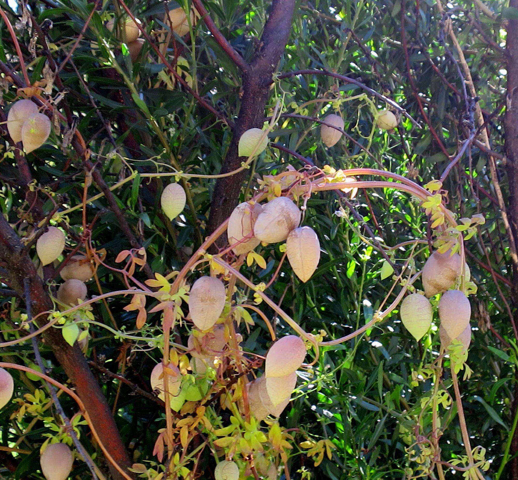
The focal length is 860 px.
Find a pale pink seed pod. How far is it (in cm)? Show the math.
Location: (303, 251)
Opposite edges: (301, 226), (305, 281)
Span in pixels = sqrt((305 - 301)^2 + (281 - 226)^2) = 55 px
Actual span ≈ 2.8 cm
Distance from the camera = focal length * actual span / span in pixels = 860 * 2.8 / 55 = 43.8 cm
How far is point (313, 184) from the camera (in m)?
0.460
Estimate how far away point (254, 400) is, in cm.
52.2
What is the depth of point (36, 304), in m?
0.572
